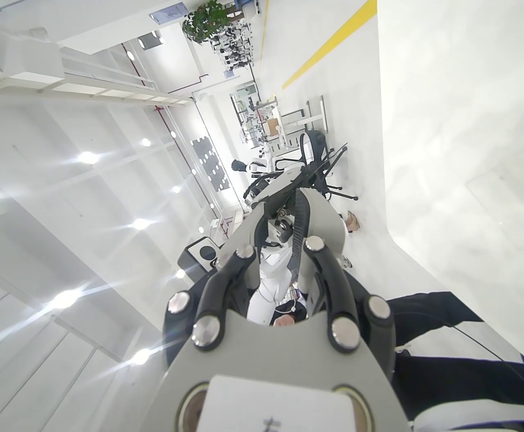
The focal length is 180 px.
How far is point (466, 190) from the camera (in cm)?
27.6
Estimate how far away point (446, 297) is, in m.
0.835
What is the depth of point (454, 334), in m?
1.244
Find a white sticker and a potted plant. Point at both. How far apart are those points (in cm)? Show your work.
White sticker: at (237, 404), depth ≈ 4.3 cm
Potted plant: at (210, 18), depth ≈ 404.8 cm
Gap across the image ≈ 438.4 cm
Depth gap = 404.8 - 4.3 = 400.5 cm
Distance = √(gap across the image² + depth gap²) = √(438.4² + 400.5²) = 593.8 cm
